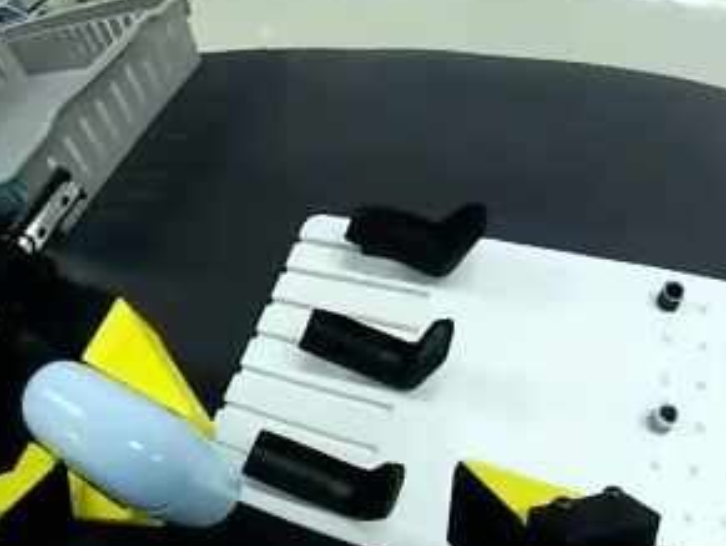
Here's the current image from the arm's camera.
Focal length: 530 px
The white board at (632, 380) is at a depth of 21.1 centimeters.
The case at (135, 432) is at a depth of 9.4 centimeters.
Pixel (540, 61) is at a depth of 35.8 centimeters.
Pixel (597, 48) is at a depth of 162.3 centimeters.
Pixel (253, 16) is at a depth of 218.9 centimeters.
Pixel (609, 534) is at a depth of 6.7 centimeters.
